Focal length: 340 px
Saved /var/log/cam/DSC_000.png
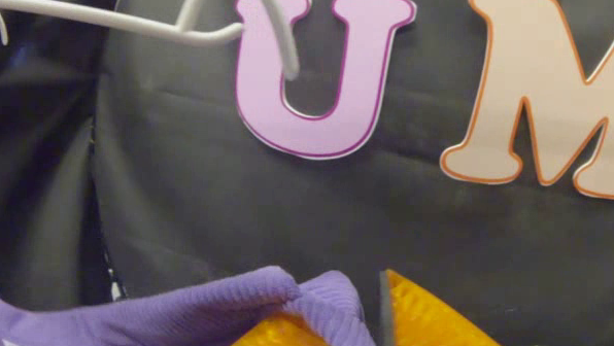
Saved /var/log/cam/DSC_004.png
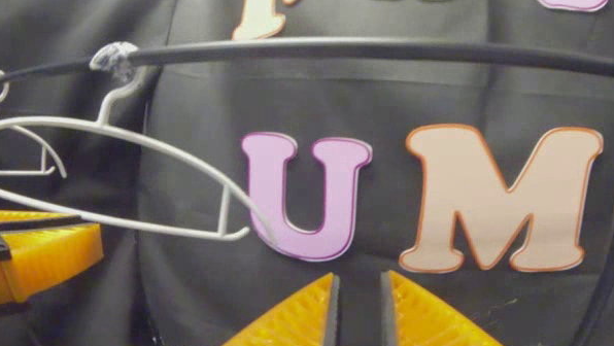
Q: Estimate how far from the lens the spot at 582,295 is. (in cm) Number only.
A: 42.3
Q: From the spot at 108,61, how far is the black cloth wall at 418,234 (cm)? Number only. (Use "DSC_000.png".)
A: 67.6
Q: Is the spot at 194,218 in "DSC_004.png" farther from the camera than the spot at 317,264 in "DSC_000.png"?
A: Yes
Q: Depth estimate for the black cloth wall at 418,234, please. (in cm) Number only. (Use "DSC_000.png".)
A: 42.8
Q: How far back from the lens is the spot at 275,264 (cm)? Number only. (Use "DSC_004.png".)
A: 64.3
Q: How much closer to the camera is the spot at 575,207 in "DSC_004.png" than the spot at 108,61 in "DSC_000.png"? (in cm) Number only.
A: 12.8
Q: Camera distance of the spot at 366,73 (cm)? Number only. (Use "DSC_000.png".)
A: 41.0
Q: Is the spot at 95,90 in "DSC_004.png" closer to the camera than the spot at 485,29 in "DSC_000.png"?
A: No
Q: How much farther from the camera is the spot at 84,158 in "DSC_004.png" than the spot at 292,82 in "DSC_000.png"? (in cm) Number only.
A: 20.0
